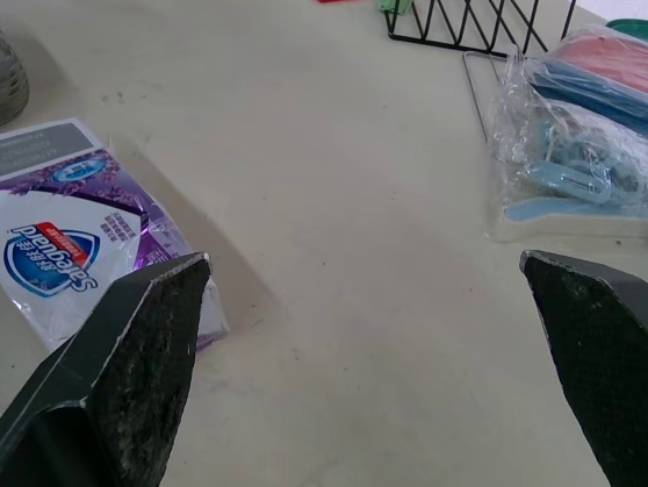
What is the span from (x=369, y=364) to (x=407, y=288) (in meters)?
0.05

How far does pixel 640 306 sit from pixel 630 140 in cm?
25.5

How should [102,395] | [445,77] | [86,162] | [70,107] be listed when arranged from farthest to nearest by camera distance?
[445,77] > [70,107] > [86,162] > [102,395]

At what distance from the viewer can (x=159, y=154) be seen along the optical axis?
25.6 cm

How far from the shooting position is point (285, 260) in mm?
218

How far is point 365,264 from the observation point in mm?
224

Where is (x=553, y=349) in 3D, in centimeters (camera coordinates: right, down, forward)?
(4.6, 2.1, 9.0)

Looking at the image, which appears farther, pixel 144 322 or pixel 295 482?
pixel 295 482

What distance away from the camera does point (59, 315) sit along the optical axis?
157 millimetres

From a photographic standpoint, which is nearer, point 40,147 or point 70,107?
point 40,147

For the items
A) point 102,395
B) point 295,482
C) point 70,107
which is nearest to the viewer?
point 102,395

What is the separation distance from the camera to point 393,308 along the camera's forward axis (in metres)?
0.21

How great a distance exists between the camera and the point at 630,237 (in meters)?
0.27

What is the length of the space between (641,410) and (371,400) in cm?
12.1

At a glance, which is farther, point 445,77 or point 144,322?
point 445,77

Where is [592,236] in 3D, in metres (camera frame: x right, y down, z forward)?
(0.158, -0.004, 0.262)

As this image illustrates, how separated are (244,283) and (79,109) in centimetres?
16.4

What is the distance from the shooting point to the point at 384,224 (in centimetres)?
24.5

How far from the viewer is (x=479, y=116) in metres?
0.34

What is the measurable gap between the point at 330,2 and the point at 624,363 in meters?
0.47

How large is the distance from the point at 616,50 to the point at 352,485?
373 mm

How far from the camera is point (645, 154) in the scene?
0.873 ft

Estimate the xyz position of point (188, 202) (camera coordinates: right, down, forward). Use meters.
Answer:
(-0.071, -0.021, 0.234)
